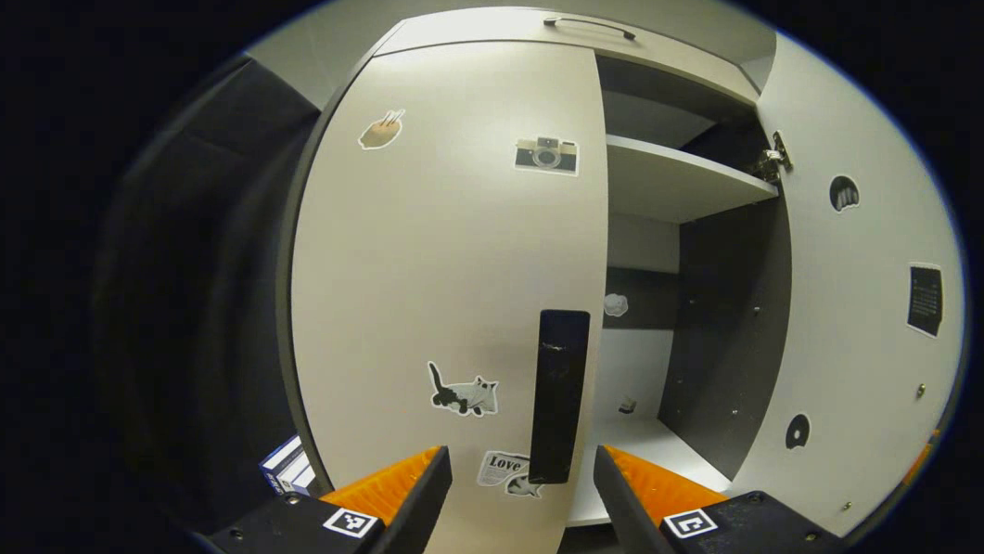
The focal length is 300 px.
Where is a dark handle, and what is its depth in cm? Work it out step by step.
Pixel: (564, 331)
Edges: (535, 395), (580, 399)
Apparent span = √((580 − 535)² + (399 − 395)²) = 45 px
Real span ≈ 2.8 cm
Depth = focal length × real span ÷ apparent span = 300 × 2.8 ÷ 45 = 18.7 cm
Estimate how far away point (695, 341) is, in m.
0.441
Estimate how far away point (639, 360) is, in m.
0.524
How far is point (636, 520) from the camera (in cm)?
7.4
